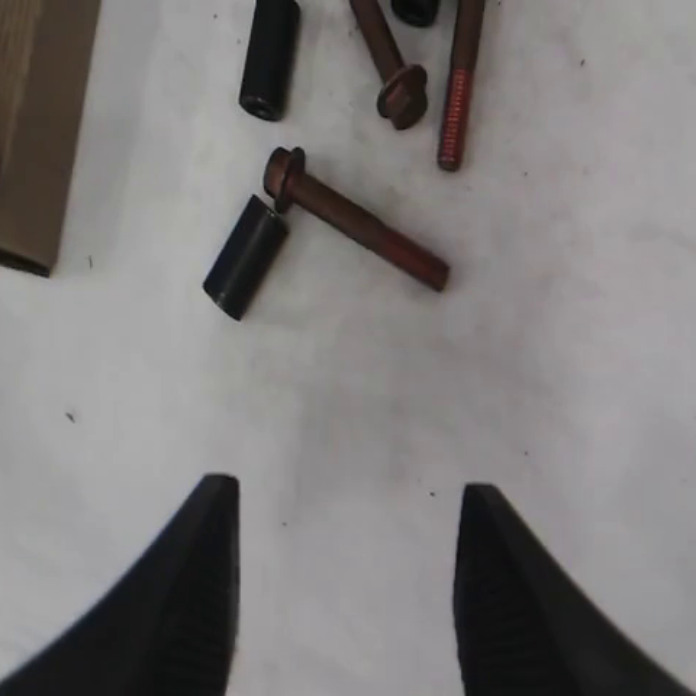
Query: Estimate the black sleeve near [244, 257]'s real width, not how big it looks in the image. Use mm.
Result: It's about 17 mm across.
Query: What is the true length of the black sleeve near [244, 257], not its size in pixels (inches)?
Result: Best guess, 1.4 in.
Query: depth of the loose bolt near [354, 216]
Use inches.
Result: The camera is 8.6 in from the loose bolt near [354, 216].
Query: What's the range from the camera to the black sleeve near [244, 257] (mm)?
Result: 227 mm.
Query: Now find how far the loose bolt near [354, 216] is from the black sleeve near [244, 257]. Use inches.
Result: Looks like 1.5 in.
